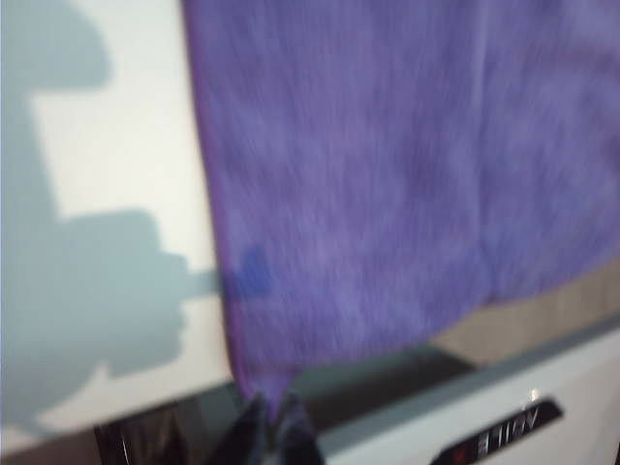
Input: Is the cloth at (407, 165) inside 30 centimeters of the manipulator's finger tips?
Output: yes
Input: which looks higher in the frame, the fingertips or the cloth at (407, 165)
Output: the cloth at (407, 165)
